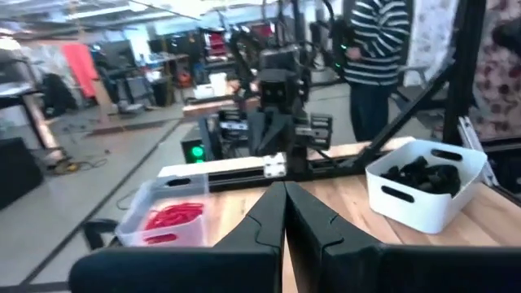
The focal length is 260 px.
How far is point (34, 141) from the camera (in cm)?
371.1
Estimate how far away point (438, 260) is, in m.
0.035
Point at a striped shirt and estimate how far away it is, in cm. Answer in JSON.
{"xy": [380, 24], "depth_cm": 145.1}
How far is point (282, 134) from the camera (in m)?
0.384
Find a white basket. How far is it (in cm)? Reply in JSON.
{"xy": [426, 211], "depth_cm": 41.1}
